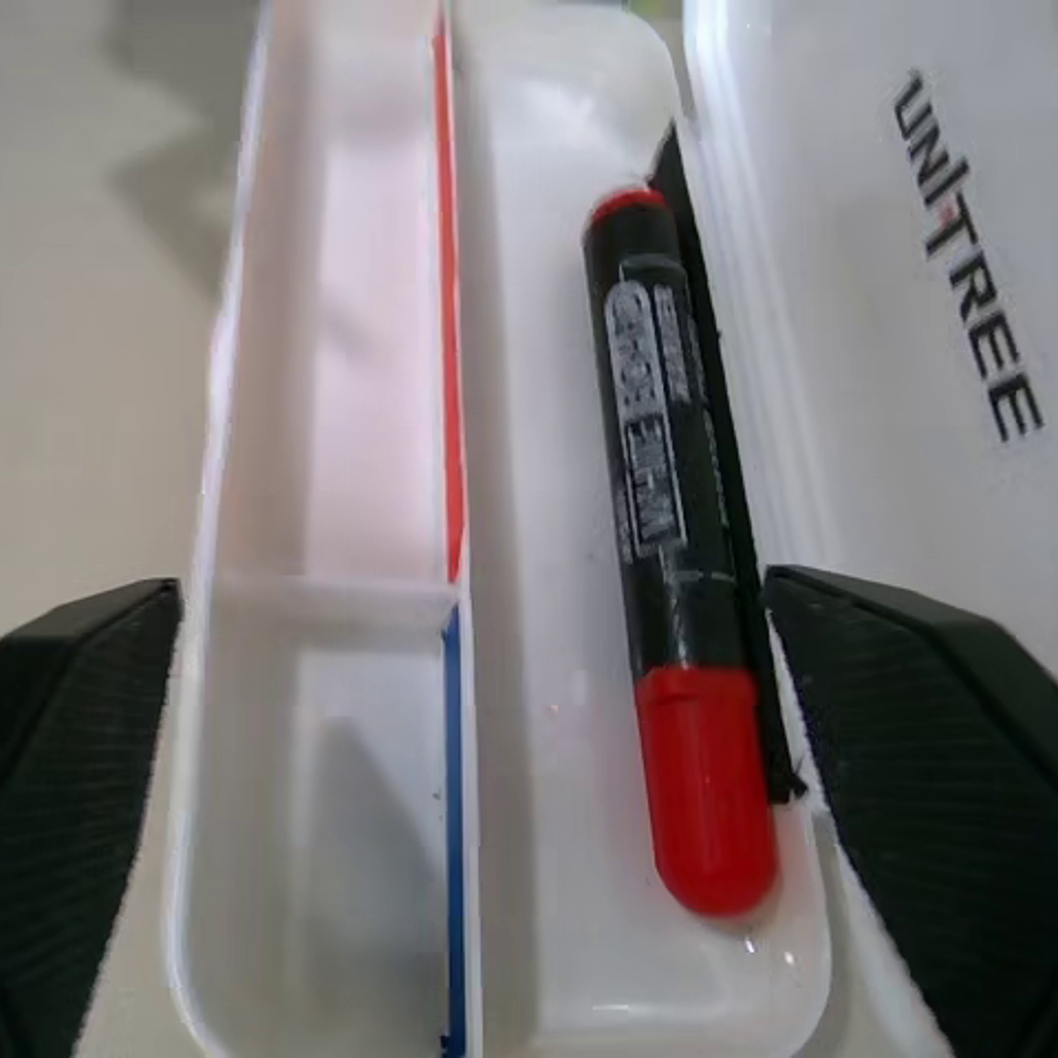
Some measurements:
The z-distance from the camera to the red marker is 12.9 centimeters.
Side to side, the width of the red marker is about 1.7 centimeters.
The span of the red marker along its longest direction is 12.2 centimeters.
